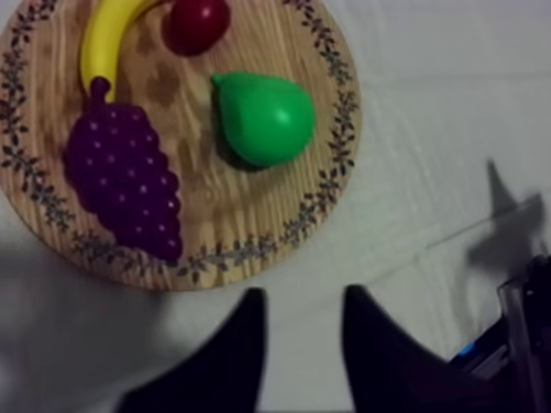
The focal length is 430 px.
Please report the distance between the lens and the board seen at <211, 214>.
33.4 centimeters.
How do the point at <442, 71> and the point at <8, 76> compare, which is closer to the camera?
The point at <8, 76>.
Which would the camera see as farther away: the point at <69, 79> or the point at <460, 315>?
The point at <460, 315>.
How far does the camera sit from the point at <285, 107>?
29.8 centimeters.
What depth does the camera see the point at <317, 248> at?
37.0 centimeters.
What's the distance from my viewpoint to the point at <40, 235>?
27.8 centimeters.
